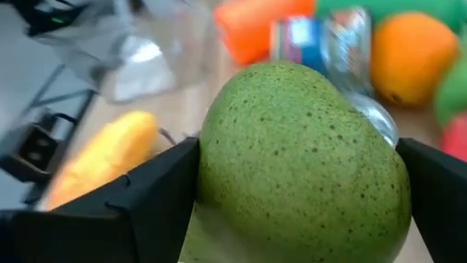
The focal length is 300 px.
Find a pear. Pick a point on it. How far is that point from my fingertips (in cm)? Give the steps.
Where the fingertips would meet: pixel (296, 150), depth ≈ 10.9 cm
Pear: pixel (303, 165), depth ≈ 7.8 cm
Forward = object depth - fingertip depth = 7.8 - 10.9 = -3.1 cm
Right of the fingertips ≈ -0.1 cm
Down from the fingertips ≈ -0.1 cm
Distance = √(forward² + right² + down²) = √((-3.1)² + (-0.1)² + (-0.1)²) = 3.1 cm
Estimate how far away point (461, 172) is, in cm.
7.5
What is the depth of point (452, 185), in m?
0.074
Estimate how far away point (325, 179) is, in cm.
7.7
